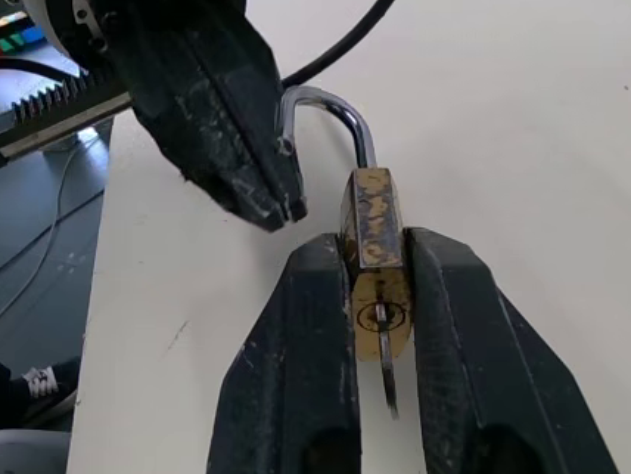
Pixel (x=162, y=250) appears at a camera distance of 28.7 cm.
Pixel (x=363, y=141) appears at a camera distance of 11.6 cm.
Pixel (x=619, y=108) appears at a camera distance of 26.5 cm.
